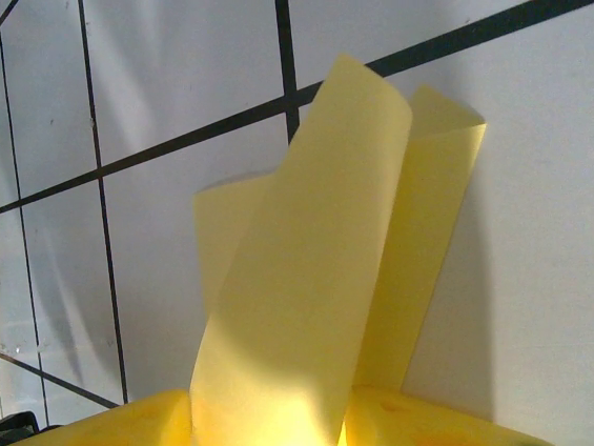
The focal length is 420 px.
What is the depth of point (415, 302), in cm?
8.3
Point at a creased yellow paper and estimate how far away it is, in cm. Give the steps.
Pixel: (277, 357)
Edges: (229, 271), (369, 303)
Size in pixels = √((369 - 229)² + (303 - 271)²) = 144 px
Real size ≈ 3.2 cm
Distance from the camera = focal length × real size / size in pixels = 420 × 3.2 / 144 = 9.3 cm
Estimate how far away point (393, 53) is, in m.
0.08
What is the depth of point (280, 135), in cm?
10.3
